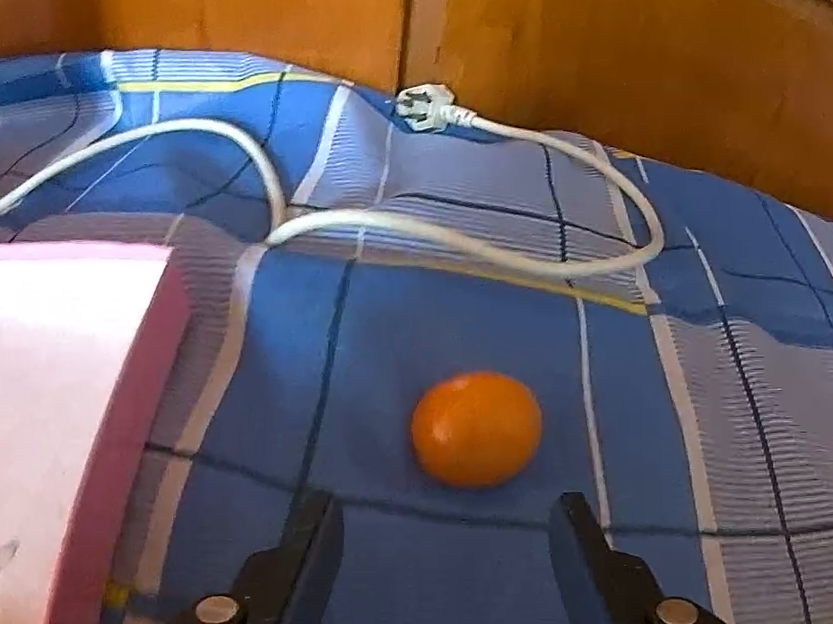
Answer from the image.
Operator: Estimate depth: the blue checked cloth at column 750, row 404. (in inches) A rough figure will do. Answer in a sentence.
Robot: Along the camera's viewing axis, the blue checked cloth at column 750, row 404 is 8 inches out.
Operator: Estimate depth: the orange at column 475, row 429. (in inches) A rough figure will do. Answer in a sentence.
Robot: Along the camera's viewing axis, the orange at column 475, row 429 is 6 inches out.
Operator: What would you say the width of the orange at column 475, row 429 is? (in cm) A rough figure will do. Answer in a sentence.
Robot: The width across the orange at column 475, row 429 works out to 4 centimeters.
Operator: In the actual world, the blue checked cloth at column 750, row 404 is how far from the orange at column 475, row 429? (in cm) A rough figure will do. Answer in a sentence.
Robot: The estimated distance from the orange at column 475, row 429 to the blue checked cloth at column 750, row 404 is 13 centimeters.
